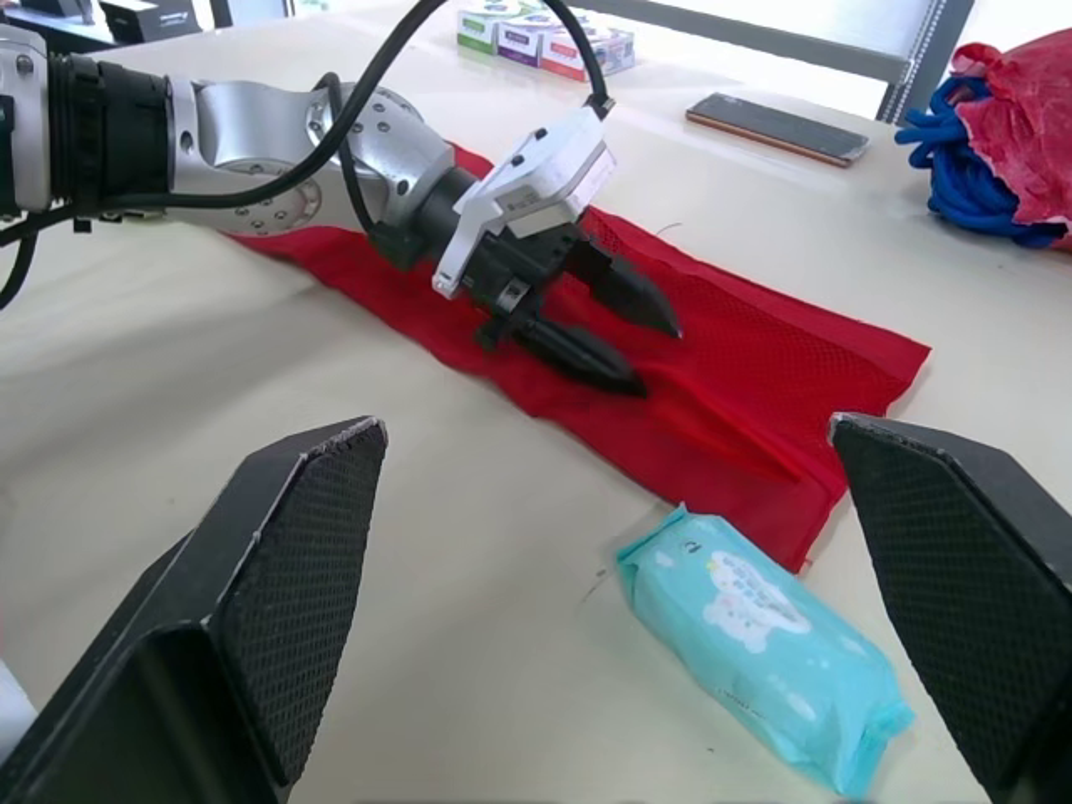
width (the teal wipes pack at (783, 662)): 4.7 cm
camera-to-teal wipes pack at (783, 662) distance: 20.0 cm
